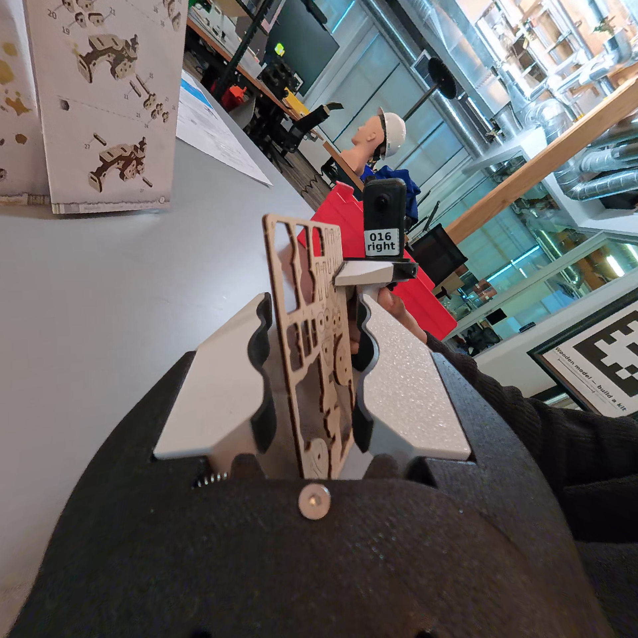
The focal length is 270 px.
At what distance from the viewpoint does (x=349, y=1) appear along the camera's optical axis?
192.45 inches

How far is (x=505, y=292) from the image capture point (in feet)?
11.765

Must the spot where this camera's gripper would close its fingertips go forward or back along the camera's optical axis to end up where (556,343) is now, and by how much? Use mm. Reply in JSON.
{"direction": "forward", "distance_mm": 579}

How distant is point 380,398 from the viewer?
0.075 m

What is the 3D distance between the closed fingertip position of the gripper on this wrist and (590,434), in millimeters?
391

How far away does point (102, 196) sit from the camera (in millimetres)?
167

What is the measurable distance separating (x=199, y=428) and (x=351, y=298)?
0.208 metres

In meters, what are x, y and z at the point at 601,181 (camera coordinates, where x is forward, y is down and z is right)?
(2.827, -1.451, 2.981)

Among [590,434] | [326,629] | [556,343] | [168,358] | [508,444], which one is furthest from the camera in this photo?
[556,343]

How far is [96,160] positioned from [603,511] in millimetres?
514

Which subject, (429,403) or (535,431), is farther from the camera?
(535,431)

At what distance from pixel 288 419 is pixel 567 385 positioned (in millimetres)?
849

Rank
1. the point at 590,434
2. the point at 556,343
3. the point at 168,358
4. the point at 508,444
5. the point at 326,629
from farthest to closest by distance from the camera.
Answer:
the point at 556,343 → the point at 590,434 → the point at 168,358 → the point at 508,444 → the point at 326,629

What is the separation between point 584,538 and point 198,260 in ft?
1.489

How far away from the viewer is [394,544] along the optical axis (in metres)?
0.045

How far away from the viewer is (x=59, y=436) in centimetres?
9.9

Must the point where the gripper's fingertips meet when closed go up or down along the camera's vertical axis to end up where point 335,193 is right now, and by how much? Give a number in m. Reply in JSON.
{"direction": "up", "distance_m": 0.163}

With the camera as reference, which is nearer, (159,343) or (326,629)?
(326,629)

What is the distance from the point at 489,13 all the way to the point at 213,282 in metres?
5.098

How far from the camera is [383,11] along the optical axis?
4.547 m

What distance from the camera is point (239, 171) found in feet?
1.406

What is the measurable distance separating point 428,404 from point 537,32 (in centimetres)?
521.0

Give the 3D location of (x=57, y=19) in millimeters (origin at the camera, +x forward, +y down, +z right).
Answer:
(116, -130, -114)

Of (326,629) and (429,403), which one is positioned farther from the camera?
(429,403)

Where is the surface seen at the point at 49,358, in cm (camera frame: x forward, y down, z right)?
(11.1, 1.6, -11.2)

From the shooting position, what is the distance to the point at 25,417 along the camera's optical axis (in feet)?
0.314

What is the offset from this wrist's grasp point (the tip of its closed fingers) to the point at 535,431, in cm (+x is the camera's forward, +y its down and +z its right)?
(17.2, 15.1, 26.2)
